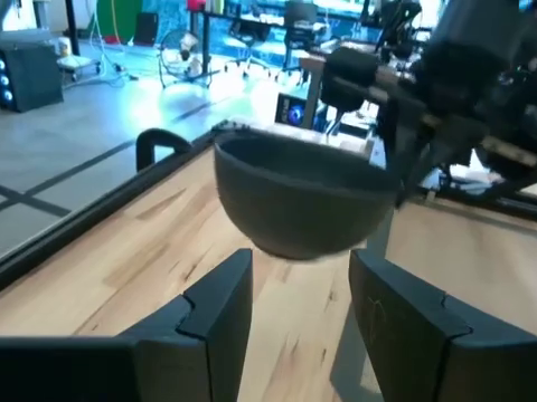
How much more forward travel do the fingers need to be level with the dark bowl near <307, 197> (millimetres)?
about 82 millimetres
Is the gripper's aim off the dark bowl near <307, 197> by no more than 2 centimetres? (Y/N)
Y
